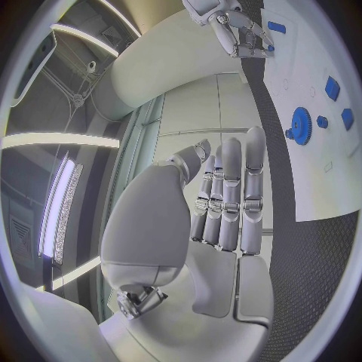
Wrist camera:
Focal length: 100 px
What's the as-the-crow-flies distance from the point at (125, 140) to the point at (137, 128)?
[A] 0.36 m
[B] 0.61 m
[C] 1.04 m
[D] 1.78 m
[A]
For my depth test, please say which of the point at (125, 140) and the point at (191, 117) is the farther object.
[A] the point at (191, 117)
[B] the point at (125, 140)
[B]
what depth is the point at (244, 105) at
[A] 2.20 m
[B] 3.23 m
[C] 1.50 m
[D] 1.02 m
[D]
